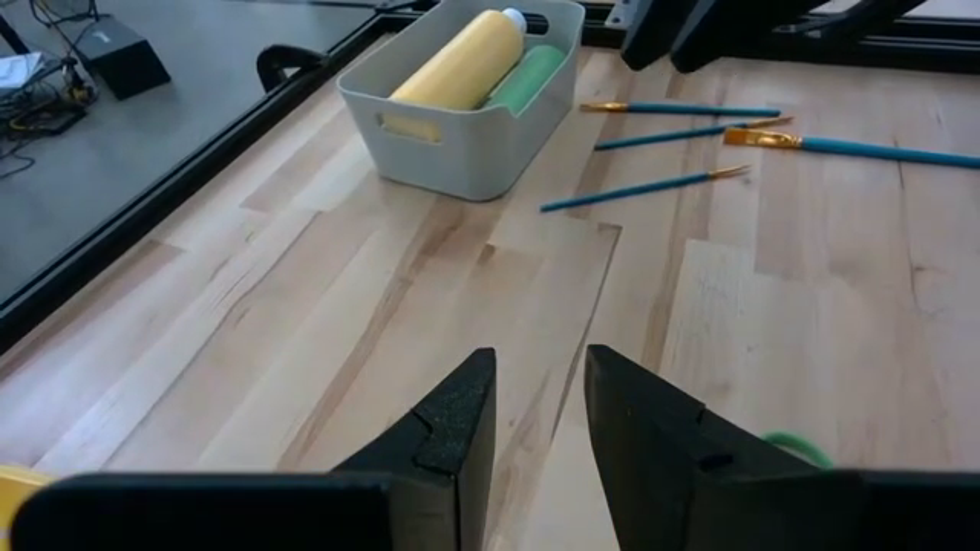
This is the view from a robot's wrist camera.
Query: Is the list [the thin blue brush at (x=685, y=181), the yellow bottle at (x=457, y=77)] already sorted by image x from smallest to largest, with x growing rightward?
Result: no
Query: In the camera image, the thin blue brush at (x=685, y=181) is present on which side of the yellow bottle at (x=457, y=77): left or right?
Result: right
